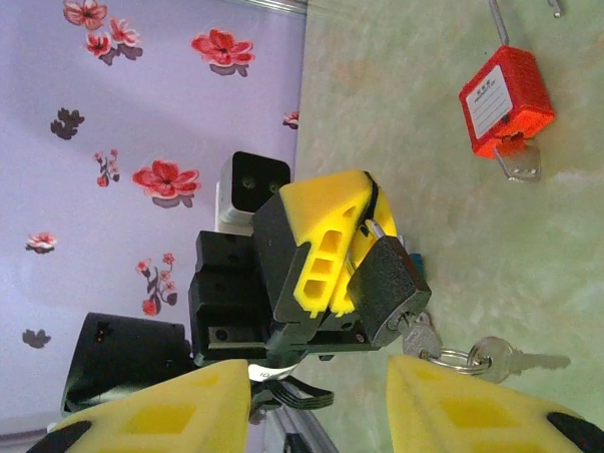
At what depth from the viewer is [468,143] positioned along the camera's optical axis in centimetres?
25.0

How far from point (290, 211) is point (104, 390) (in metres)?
0.152

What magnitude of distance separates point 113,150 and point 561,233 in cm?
70.4

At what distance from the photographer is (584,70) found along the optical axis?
6.88 inches

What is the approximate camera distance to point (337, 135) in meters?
0.497

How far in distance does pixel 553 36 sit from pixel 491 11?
6.0cm

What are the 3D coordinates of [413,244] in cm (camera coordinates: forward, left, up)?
(30.3, -8.7, -1.4)

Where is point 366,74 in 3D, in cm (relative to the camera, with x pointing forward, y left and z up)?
(42.2, -7.0, 16.6)

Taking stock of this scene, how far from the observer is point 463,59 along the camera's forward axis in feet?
0.854

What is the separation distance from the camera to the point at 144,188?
710 mm

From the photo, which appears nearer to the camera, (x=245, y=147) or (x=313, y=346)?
(x=313, y=346)

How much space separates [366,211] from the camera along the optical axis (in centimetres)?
16.2

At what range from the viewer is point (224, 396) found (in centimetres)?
7.2

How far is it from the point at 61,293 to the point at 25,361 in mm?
122

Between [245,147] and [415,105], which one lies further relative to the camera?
[245,147]

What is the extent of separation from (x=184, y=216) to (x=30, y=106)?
0.312 m

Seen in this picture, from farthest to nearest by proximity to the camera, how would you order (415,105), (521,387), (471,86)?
1. (415,105)
2. (471,86)
3. (521,387)

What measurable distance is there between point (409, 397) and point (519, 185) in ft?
0.564

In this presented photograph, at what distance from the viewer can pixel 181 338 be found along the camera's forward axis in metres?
0.244

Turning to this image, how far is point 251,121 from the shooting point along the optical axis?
2.514 ft

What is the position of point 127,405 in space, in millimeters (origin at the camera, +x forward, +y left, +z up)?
(69, 31, -32)

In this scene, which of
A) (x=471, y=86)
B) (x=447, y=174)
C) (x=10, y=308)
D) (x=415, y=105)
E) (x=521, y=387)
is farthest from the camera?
(x=10, y=308)

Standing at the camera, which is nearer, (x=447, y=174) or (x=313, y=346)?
(x=313, y=346)
